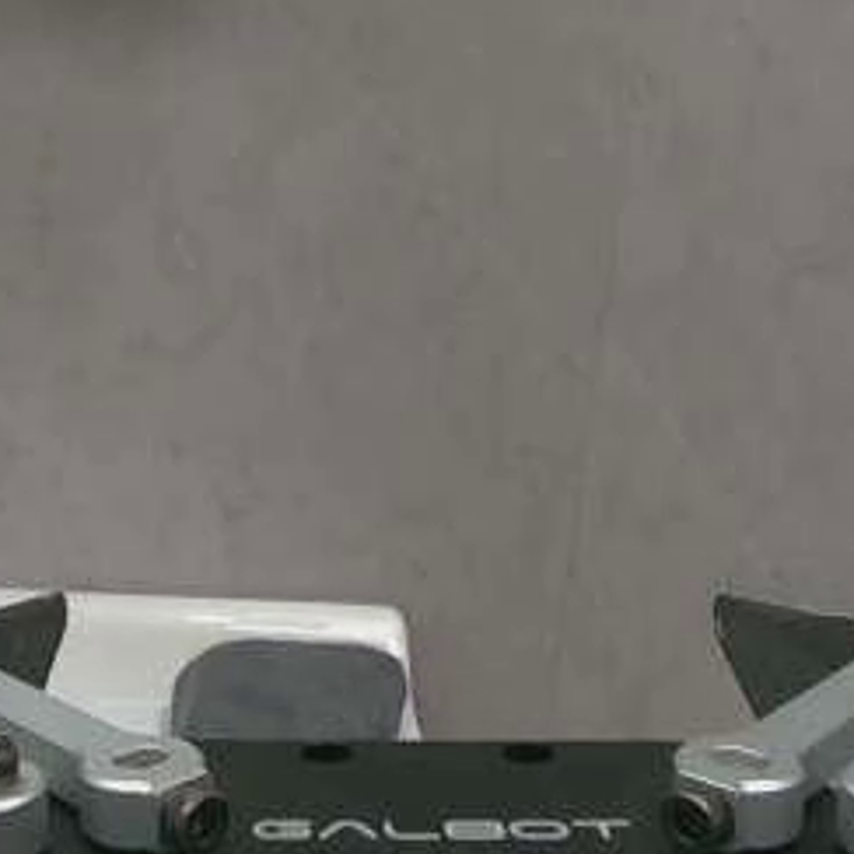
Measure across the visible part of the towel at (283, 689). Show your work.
Real size: about 9.2 cm
Endpoints: (172, 692), (407, 687)
Apparent size = sqrt((407 - 172)^2 + (692 - 687)^2) = 235 px
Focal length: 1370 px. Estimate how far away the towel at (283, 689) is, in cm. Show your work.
Depth = focal length * real size / apparent size = 1370 * 9.2 / 235 = 53.6 cm
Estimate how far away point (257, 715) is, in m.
0.503
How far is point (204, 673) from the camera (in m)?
0.529
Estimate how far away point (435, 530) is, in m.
0.613
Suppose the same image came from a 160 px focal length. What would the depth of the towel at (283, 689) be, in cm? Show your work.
Depth = focal length * real size / apparent size = 160 * 9.2 / 235 = 6.3 cm
